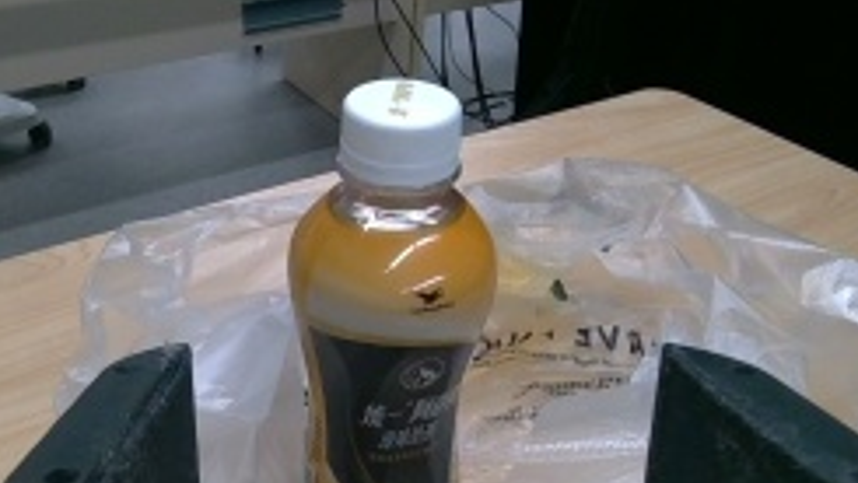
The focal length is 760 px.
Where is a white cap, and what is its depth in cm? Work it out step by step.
Location: (400, 113)
Edges: (341, 134), (460, 134)
Apparent span = 460 - 341 = 119 px
True span ≈ 2.9 cm
Depth = focal length * true span / apparent span = 760 * 2.9 / 119 = 18.5 cm
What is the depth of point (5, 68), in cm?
125.4
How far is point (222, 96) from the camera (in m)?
2.03
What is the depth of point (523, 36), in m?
1.46
